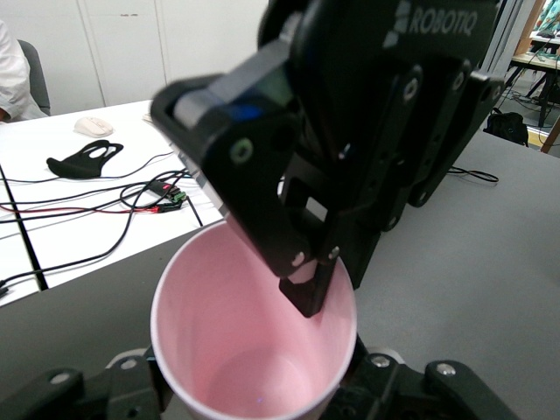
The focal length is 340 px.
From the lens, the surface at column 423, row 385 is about 10.7 centimeters away.
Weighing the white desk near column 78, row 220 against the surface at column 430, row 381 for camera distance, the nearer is the surface at column 430, row 381.
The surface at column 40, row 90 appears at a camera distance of 124.7 centimeters.
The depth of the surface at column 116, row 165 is 76.3 centimeters.
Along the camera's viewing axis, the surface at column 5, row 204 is 62.4 centimeters out.
